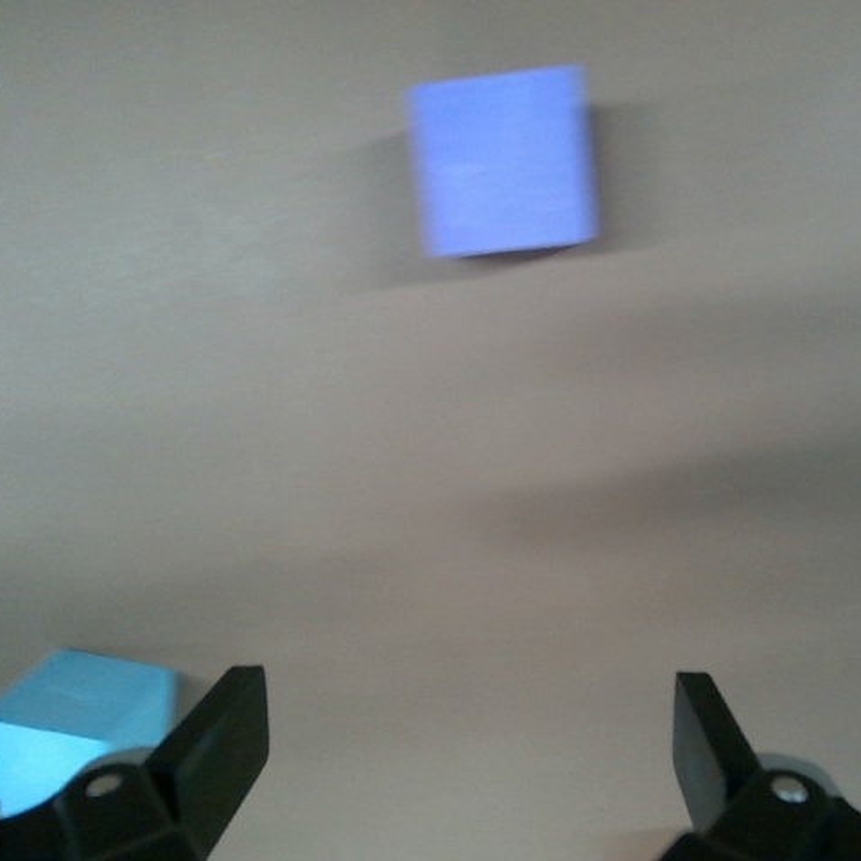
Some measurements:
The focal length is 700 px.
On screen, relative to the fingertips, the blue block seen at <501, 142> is higher.
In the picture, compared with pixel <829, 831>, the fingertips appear higher.
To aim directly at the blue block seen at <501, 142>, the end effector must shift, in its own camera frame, up.
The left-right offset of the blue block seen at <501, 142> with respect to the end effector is 0.4 centimetres to the right.
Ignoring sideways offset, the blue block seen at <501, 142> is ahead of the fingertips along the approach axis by 10.3 centimetres.
